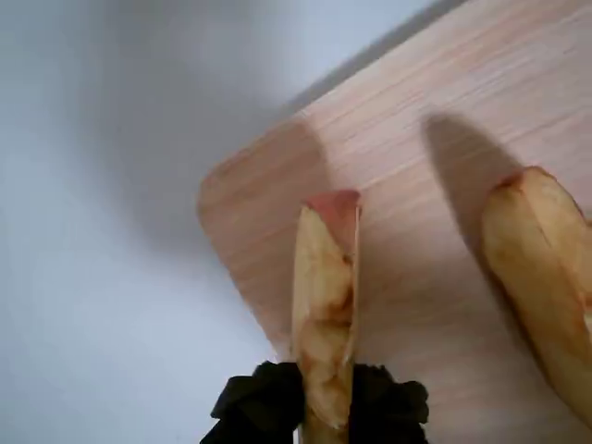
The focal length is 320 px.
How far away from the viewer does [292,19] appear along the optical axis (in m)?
0.11

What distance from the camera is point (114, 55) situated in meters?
0.13

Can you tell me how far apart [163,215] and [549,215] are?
0.13m

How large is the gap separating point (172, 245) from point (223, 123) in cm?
5.8

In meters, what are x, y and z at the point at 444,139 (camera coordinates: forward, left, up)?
(0.100, -0.054, 0.032)

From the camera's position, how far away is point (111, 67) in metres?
0.13

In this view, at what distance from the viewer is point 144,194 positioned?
13.9 centimetres

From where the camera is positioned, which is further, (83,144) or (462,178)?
(83,144)

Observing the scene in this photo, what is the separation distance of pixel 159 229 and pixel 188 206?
19 millimetres

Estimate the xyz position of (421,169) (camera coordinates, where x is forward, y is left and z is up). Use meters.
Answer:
(0.103, -0.049, 0.024)

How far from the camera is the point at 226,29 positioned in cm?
11.3

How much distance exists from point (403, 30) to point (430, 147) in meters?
0.04

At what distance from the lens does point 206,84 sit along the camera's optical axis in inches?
4.70

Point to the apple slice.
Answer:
(325, 305)

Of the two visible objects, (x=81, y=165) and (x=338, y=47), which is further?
(x=81, y=165)

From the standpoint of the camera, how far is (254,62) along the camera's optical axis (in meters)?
0.11

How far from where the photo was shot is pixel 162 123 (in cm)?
12.8
